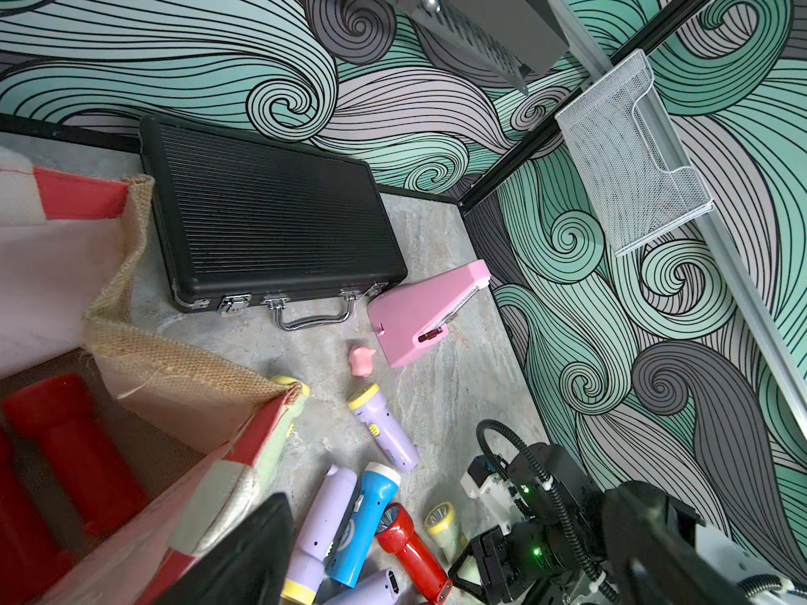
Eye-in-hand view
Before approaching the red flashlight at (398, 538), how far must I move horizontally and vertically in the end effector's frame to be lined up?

5.9 cm to the left and 32.7 cm down

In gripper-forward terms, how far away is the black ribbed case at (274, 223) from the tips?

About 36.5 cm

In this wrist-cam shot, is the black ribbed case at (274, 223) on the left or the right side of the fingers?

Left

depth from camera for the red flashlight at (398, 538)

About 40.8 cm

